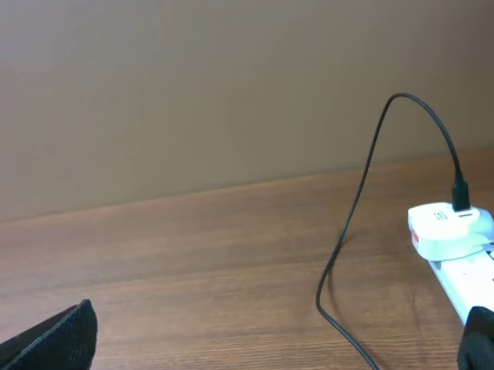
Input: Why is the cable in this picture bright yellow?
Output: The cable is actually black, not yellow.
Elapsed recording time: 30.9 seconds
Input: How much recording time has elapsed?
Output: The elapsed recording time is 30.9 seconds.
Input: The point at (491, 281) right of the gripper? Write 1 for yes and 0 for no.
Output: 1
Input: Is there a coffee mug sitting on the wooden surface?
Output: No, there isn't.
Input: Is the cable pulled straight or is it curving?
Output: It is curving, arching up and bending down again.
